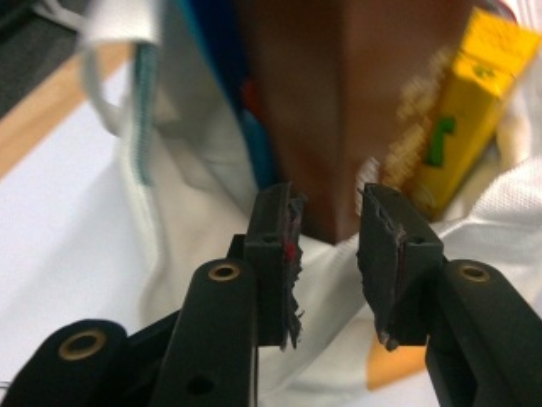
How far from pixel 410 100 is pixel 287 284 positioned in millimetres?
84

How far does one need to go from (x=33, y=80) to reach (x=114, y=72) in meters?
1.261

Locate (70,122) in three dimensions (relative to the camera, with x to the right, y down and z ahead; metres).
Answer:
(-0.164, -0.066, 0.311)

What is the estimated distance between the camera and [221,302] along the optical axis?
0.065 metres

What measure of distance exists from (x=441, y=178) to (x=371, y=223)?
11.3cm

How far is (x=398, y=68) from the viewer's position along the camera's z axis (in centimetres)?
10.9

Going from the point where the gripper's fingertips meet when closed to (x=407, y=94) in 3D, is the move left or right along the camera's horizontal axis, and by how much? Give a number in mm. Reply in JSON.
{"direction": "right", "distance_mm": 30}

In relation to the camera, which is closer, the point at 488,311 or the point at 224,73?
the point at 488,311

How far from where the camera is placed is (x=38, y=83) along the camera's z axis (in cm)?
134.7

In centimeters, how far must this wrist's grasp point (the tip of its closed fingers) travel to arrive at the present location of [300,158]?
3.7

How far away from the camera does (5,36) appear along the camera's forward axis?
151.9 centimetres

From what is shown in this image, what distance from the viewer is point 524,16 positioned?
22.3 cm

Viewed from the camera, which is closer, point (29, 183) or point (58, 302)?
point (58, 302)

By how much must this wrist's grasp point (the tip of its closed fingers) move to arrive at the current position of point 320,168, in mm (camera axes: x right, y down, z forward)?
(2, -15, 25)

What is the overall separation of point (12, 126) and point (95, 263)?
0.636ft

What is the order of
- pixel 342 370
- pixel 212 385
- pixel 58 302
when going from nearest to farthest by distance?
pixel 212 385 → pixel 342 370 → pixel 58 302

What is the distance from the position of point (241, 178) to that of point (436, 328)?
0.535ft

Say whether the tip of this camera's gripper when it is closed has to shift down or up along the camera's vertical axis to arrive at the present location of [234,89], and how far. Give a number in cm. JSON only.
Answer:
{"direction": "up", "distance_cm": 4.9}

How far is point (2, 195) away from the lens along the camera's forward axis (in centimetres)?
28.3

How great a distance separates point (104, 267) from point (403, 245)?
215 mm

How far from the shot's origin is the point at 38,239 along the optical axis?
0.258 m

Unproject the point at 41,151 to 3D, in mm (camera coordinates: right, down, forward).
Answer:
(-180, -41, 299)

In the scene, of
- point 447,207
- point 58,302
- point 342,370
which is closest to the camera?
point 342,370

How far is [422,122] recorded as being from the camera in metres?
0.147

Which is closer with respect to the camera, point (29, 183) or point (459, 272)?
point (459, 272)

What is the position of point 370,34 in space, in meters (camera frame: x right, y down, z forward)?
(0.025, -0.042, 0.091)

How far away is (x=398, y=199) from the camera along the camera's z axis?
0.299ft
